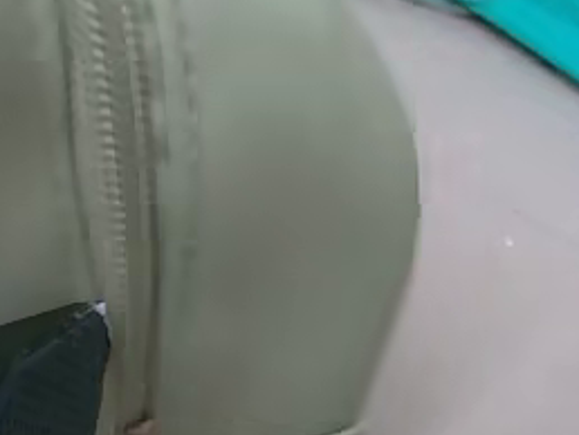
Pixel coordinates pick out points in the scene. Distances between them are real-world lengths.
Input: How far apart, point to point, are the spot at [566, 227] and the spot at [557, 50]? A rough figure will do.
Output: 13 cm
Input: Checking: how far is the spot at [256, 389] from my camera right now? A rough figure will do.
Output: 13 cm
Input: How long would a straight line from the spot at [79, 25] to the spot at [225, 427] be? A rough figure will do.
Output: 6 cm
